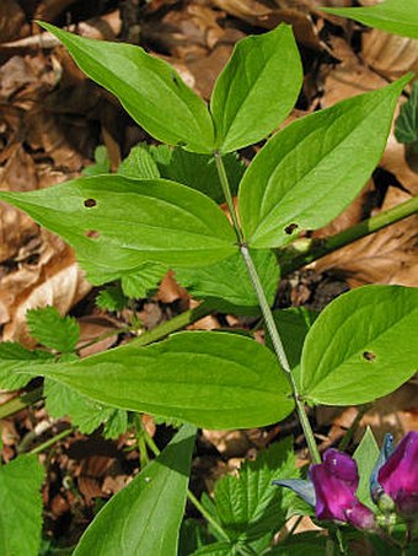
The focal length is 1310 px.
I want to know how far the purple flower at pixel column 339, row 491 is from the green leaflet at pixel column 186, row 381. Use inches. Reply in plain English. Straight-line distance, the purple flower at pixel column 339, row 491 to the green leaflet at pixel column 186, row 381: 1.6 inches.
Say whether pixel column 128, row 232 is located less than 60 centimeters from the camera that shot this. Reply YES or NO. YES
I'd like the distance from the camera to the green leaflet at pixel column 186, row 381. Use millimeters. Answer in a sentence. The green leaflet at pixel column 186, row 381 sits 267 millimeters from the camera.
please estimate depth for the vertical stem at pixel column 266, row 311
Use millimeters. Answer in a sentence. Measured from the camera, the vertical stem at pixel column 266, row 311 is 291 millimeters away.
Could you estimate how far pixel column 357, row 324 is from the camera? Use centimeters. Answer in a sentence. The estimated depth of pixel column 357, row 324 from the camera is 27.8 centimeters.
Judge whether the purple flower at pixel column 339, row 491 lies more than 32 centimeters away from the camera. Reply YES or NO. NO
